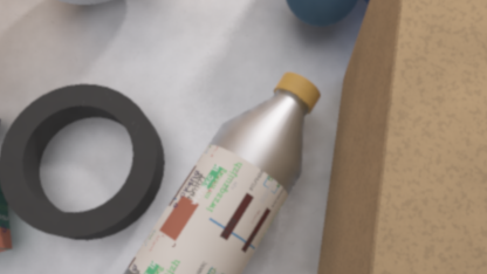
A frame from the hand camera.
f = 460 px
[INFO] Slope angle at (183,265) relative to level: 5 degrees
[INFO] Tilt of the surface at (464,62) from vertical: 90 degrees
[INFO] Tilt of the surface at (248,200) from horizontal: 28 degrees
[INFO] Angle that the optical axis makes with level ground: 72 degrees
